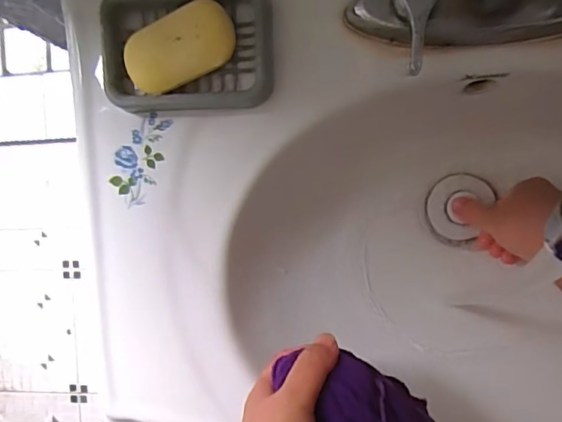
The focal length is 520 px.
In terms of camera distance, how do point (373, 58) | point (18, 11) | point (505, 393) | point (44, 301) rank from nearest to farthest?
point (373, 58) → point (505, 393) → point (18, 11) → point (44, 301)

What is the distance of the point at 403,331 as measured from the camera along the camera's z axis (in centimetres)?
43.9

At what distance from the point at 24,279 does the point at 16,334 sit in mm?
133

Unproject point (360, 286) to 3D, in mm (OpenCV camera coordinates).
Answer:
(70, 67, 453)

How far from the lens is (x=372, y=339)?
1.416 feet

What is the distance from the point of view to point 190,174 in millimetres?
377

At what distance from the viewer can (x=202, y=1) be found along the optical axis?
34.8 centimetres

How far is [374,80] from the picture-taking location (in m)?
0.36

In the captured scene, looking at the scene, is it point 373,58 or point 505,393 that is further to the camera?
point 505,393

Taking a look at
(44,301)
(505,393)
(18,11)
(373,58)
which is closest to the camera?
(373,58)

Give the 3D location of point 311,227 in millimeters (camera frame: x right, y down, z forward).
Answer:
(27, 15, 454)

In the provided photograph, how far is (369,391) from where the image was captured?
0.29m

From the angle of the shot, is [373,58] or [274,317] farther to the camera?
[274,317]

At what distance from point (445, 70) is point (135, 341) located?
0.30 m

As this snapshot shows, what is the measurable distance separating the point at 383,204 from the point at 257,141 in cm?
16.0

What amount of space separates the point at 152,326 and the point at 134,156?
0.13 m

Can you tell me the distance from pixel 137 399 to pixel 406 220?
0.905 feet

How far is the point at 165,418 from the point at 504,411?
0.26 metres

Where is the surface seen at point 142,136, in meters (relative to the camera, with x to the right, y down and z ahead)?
(-0.101, -0.054, 0.381)

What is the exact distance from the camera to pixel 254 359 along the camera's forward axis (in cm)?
38.2

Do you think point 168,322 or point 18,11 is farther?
point 18,11

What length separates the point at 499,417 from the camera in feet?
1.29

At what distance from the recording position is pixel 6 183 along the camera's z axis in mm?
1224
